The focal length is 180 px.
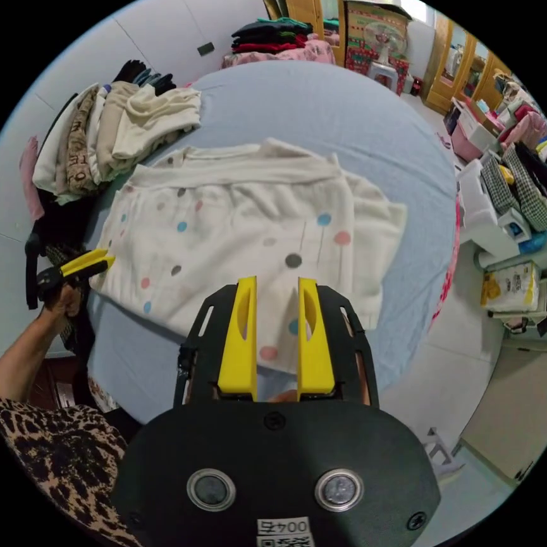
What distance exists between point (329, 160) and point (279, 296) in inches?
8.71

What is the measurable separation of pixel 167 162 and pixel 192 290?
1.054ft

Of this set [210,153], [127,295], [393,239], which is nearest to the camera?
[393,239]

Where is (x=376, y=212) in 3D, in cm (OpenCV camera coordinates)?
(13.8, -8.5, 20.7)

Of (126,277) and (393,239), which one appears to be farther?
(126,277)

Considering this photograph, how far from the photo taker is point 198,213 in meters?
0.255

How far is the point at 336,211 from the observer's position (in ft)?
0.705

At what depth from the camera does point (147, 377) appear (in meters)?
0.237

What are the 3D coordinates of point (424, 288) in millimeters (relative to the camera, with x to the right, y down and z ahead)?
(216, 16, 197)

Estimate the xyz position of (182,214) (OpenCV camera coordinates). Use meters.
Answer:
(-0.151, -0.101, 0.265)

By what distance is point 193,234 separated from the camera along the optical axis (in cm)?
25.2

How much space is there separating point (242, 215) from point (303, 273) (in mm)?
116

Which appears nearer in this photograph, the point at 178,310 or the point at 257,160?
the point at 178,310

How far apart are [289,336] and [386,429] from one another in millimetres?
162

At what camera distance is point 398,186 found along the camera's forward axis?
23.3 centimetres

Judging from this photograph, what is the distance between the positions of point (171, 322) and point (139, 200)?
0.920 feet

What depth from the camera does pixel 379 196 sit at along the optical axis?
0.219 meters

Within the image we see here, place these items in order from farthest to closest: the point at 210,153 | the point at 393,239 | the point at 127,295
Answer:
the point at 210,153
the point at 127,295
the point at 393,239

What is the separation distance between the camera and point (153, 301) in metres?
0.225

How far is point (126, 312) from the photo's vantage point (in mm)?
272

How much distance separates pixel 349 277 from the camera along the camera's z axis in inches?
7.53

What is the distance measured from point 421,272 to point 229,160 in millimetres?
378
